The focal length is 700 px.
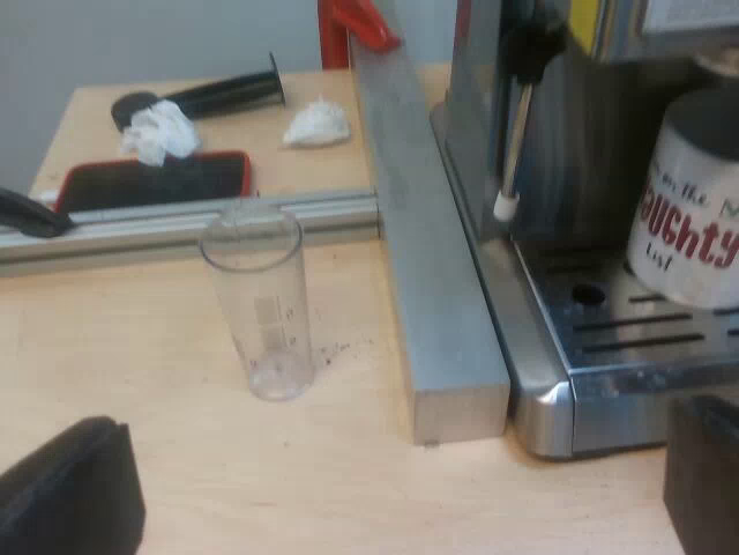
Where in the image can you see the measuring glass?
[263, 306]

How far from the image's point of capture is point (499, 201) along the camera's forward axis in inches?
16.29

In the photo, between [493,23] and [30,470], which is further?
[493,23]

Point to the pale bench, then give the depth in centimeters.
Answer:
(323,474), 38.3 centimeters

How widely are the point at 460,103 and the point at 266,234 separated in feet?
0.56

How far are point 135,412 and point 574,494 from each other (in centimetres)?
25.3

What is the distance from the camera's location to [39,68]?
98.8cm

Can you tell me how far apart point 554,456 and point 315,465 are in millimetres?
129

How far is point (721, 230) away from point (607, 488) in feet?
0.47

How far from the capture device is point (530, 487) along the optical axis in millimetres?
374

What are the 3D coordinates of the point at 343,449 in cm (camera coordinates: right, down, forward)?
(-2.0, 8.7, 39.4)

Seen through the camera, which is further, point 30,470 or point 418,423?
point 418,423

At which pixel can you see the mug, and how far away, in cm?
(693, 220), 35.4 cm

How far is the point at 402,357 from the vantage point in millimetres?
410

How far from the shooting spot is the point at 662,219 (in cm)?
36.9

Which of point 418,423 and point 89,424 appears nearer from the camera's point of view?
point 89,424

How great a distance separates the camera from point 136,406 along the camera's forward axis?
42.0 centimetres

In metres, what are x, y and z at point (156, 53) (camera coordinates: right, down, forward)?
(-0.311, -0.338, 0.988)

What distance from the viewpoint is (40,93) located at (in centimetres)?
101.3

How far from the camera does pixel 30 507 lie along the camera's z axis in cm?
9.0
